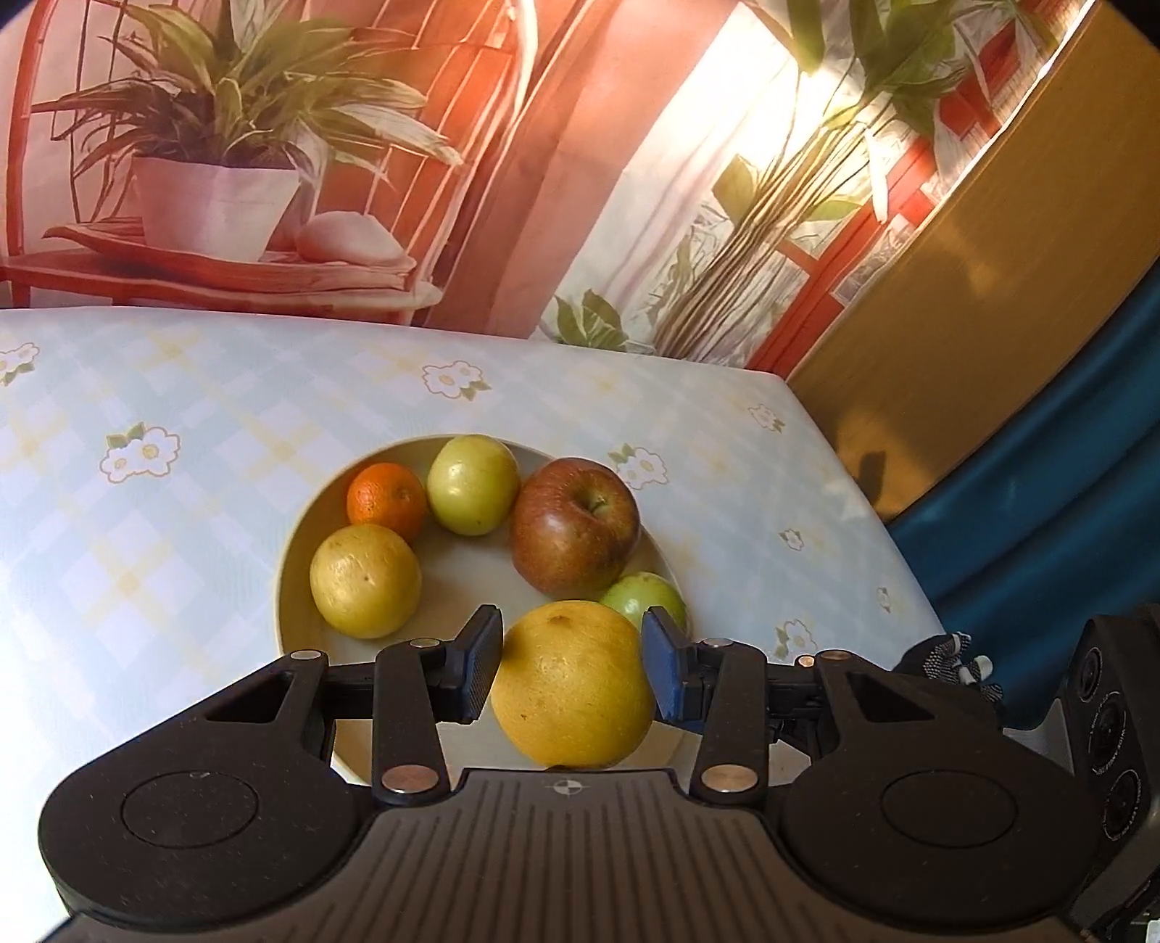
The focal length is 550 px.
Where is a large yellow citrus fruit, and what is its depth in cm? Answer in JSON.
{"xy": [572, 686], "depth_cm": 14.5}
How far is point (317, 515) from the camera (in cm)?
21.6
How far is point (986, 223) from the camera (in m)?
0.47
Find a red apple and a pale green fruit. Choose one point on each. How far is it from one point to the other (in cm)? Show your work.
Red apple: pixel (576, 523), depth ≈ 23.5 cm
Pale green fruit: pixel (473, 484), depth ≈ 24.4 cm
Gap in the image plane ≈ 4.9 cm
Depth gap = 24.4 - 23.5 = 0.9 cm
Distance = √(gap in the image plane² + depth gap²) = √(4.9² + 0.9²) = 5.0 cm
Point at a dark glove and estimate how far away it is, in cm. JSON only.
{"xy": [950, 656], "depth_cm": 36.3}
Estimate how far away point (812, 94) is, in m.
0.36
